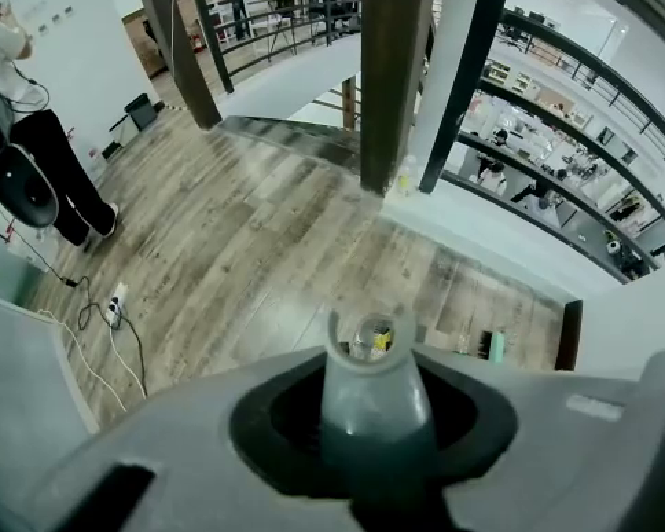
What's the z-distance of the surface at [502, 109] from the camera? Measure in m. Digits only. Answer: 3.781
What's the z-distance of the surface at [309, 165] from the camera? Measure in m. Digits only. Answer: 1.049
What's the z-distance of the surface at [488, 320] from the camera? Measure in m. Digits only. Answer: 0.675
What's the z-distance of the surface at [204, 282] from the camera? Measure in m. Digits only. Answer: 0.867
